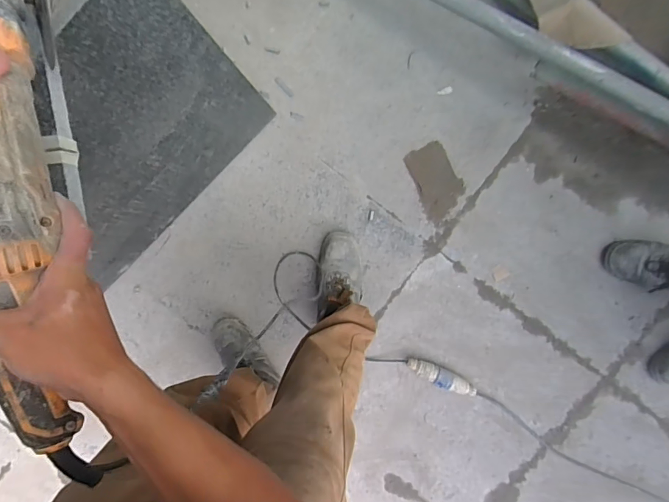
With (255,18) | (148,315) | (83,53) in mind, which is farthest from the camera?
(148,315)

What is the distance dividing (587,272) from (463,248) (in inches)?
12.98

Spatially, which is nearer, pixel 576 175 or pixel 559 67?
pixel 559 67

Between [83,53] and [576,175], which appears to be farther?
[576,175]

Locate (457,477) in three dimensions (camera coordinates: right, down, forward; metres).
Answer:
(0.342, 0.631, 1.127)

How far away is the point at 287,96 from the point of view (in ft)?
3.48

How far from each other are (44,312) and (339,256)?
792 mm

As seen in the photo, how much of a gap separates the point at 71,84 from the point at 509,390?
1184 millimetres

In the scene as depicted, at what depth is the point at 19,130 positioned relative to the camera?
28.4cm

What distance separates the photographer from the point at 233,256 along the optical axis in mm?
1122

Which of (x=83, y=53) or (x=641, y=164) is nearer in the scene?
(x=83, y=53)

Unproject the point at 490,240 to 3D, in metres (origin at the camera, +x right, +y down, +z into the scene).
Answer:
(0.420, -0.027, 1.087)

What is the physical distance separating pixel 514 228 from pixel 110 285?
3.646 ft

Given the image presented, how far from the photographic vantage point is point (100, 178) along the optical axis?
767mm

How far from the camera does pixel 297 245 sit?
1113 mm

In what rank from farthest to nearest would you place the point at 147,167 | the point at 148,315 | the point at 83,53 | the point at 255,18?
the point at 148,315
the point at 255,18
the point at 147,167
the point at 83,53

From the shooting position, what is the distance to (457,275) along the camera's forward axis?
3.614 feet

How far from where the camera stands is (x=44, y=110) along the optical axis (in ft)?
1.15

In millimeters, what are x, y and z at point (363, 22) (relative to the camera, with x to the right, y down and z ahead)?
(74, -585, 1033)

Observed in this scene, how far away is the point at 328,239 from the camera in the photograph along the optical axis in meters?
1.07

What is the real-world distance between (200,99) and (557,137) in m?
0.88

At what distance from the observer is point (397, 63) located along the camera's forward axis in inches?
41.08

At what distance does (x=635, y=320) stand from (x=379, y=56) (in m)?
0.96
